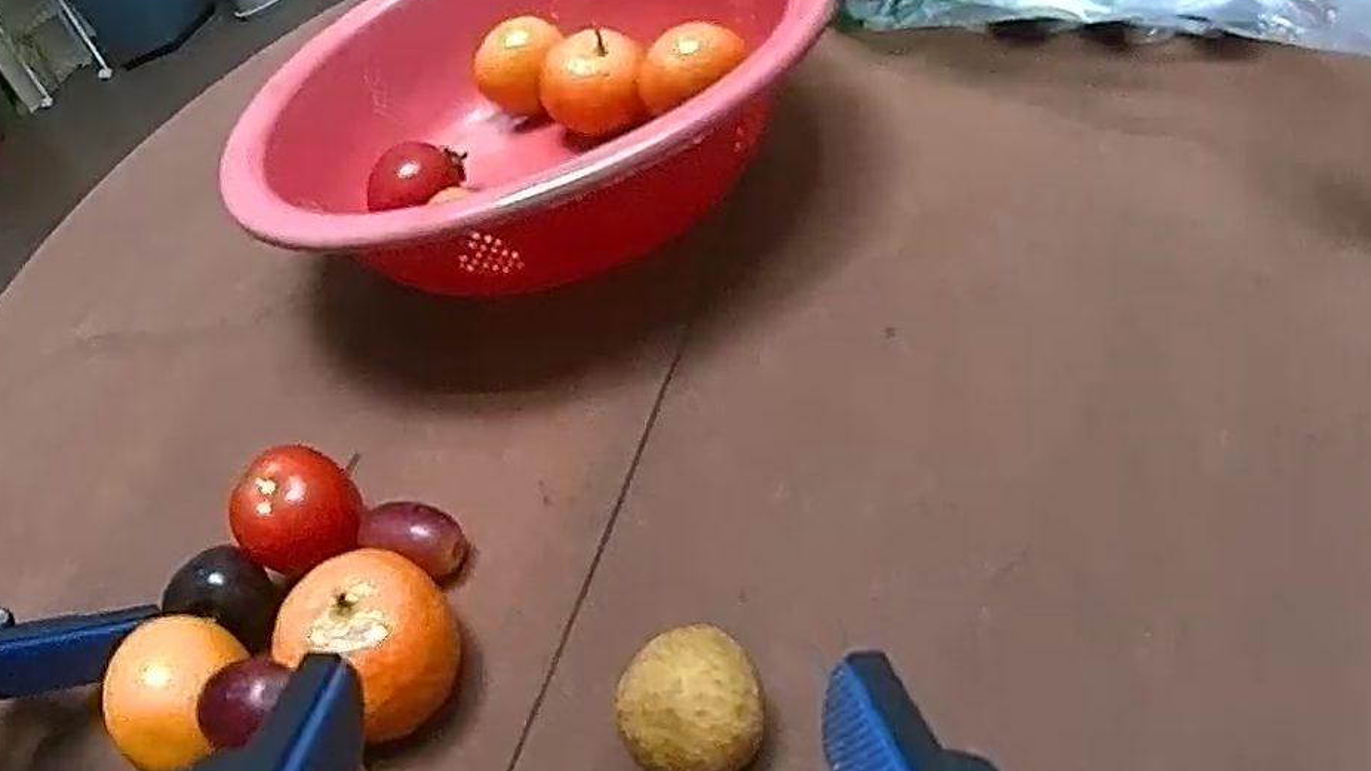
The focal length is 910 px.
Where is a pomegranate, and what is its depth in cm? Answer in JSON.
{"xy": [411, 177], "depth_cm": 26.5}
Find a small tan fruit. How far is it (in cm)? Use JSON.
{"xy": [689, 703], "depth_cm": 14.1}
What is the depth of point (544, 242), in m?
0.211
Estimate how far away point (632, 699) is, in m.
0.147
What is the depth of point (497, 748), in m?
0.174
